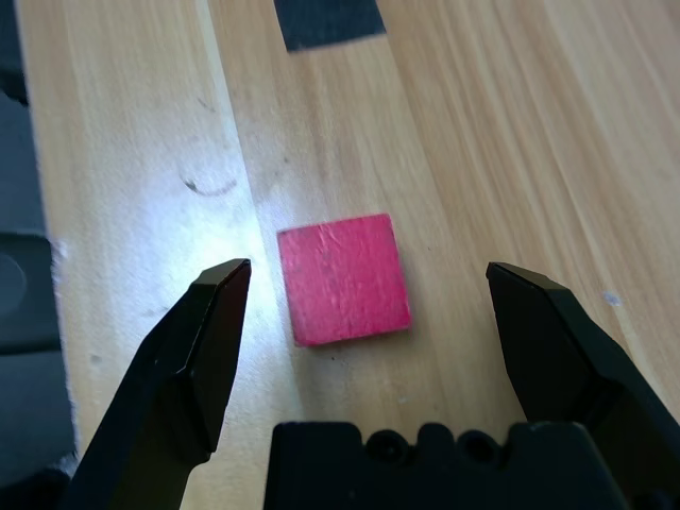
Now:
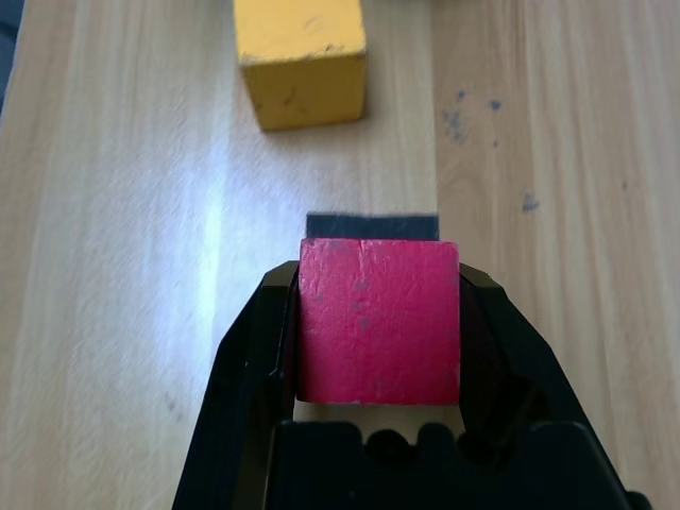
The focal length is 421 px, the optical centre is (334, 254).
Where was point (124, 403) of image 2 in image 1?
[168, 115]
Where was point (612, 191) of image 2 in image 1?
out of view
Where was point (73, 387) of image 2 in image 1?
[127, 115]
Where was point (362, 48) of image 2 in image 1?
out of view
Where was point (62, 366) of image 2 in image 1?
[114, 104]
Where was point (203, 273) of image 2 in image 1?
[200, 23]
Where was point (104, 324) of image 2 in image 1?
[137, 71]
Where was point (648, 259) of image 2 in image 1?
out of view
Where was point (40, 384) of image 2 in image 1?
[103, 119]
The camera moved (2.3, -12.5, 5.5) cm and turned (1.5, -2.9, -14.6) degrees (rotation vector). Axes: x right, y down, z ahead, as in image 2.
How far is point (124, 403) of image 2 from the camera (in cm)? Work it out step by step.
Same point in image 1: (168, 115)
Lens distortion: small
With the camera's turn undone = (168, 115) rotated by (-1.5, 2.9, 14.6) degrees = (231, 96)
Shift in y = 96 - 403 = -307 px
Pixels from centre = 96 - 254 = -158 px
Depth = (focal length * move down - pixels from centre * move ahead) / shift = (421 * (-12.5) - (-158) * 5.5) / (-307) = (-5262.5 - (-869)) / (-307) = -4393.5 / (-307) = 14.3 cm
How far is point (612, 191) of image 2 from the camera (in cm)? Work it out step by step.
Same point in image 1: out of view, so can't triangulate
Depth by eye ≈ 16.1 cm
